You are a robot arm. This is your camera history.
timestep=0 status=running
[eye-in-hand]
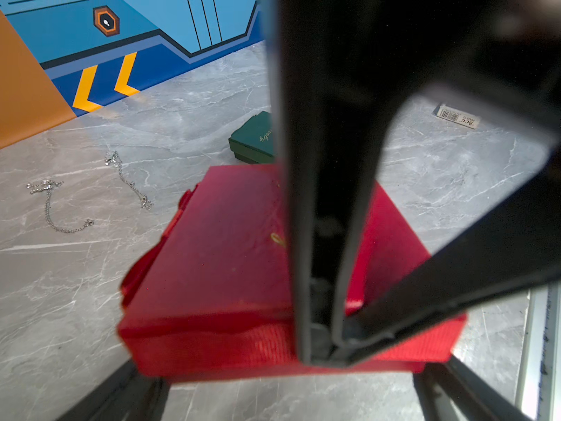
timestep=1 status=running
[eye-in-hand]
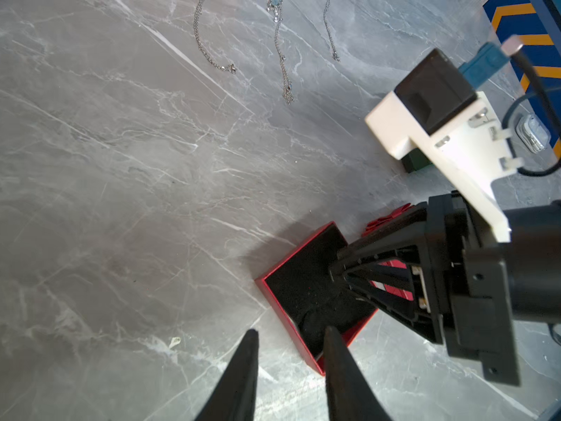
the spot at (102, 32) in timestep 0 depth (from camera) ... 475 mm
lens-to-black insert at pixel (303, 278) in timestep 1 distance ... 197 mm
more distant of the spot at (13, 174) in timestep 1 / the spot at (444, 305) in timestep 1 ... the spot at (13, 174) in timestep 1
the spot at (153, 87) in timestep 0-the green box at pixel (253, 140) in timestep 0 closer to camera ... the green box at pixel (253, 140) in timestep 0
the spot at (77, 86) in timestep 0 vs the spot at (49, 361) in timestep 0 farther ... the spot at (77, 86) in timestep 0
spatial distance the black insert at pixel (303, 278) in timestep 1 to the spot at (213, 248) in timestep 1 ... 79 mm
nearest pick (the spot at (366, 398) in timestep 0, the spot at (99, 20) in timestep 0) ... the spot at (366, 398) in timestep 0
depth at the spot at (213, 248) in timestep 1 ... 205 mm
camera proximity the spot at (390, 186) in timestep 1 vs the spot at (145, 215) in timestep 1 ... the spot at (145, 215) in timestep 1
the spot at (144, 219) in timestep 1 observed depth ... 195 mm
